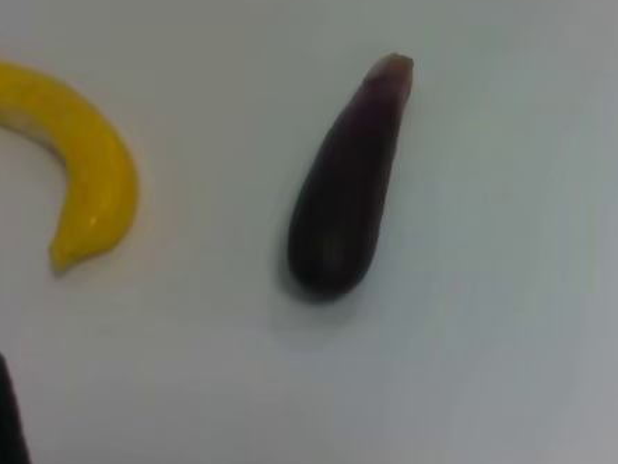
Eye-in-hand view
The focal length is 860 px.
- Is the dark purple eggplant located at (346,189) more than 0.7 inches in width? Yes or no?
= Yes.
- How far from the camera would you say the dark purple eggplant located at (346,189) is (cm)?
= 41.4
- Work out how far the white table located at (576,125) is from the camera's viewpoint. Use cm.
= 47.6
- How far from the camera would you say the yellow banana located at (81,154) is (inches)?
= 17.6
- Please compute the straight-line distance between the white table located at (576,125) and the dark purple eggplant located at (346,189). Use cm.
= 14.1
